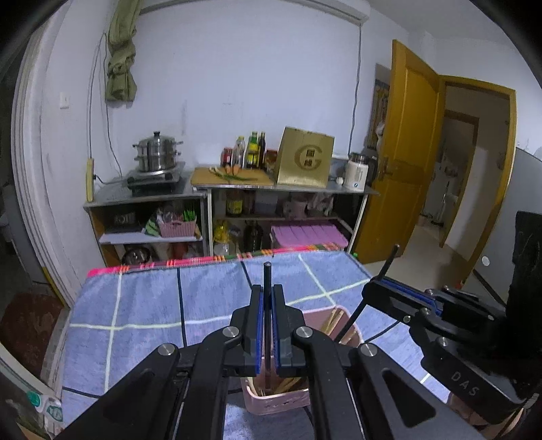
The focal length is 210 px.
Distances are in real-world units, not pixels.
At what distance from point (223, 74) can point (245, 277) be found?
1349 millimetres

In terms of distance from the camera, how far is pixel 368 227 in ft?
4.923

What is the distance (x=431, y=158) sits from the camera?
136.5 centimetres

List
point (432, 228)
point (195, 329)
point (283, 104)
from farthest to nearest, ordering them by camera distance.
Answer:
point (432, 228), point (283, 104), point (195, 329)

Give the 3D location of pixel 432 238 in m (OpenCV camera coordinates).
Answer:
(2.526, 0.025, 2.481)

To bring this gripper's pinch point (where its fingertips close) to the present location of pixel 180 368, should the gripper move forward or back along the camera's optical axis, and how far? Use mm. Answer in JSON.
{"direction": "back", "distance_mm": 70}

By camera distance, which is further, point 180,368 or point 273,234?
point 273,234

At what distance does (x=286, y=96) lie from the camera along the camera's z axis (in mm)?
1239

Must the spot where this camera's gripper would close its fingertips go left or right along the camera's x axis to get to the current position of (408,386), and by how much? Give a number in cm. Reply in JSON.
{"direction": "right", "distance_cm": 4.5}

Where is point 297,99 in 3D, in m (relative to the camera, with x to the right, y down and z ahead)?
(0.205, -0.994, 1.262)

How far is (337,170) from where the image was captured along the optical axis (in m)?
1.380

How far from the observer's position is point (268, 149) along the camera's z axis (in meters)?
1.415

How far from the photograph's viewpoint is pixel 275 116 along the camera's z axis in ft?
4.280

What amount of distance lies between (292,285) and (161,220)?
88.9 centimetres

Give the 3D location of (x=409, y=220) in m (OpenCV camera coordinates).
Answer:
(1.359, -0.155, 1.681)

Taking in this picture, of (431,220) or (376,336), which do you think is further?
(431,220)

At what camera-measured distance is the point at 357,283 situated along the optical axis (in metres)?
0.515

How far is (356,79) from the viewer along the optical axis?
47.90 inches

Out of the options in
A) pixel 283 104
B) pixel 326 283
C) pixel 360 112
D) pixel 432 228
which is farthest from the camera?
pixel 432 228

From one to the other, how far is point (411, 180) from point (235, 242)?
1555 millimetres

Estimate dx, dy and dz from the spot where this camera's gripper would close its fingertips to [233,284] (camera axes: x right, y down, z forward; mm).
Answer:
(-80, 74, 334)

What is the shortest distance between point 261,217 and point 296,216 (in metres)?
0.269

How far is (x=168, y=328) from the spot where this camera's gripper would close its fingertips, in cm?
31.8

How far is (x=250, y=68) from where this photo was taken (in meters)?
1.077

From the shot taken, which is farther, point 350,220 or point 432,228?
point 432,228

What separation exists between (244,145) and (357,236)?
1085 millimetres

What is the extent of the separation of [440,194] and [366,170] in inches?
120.08
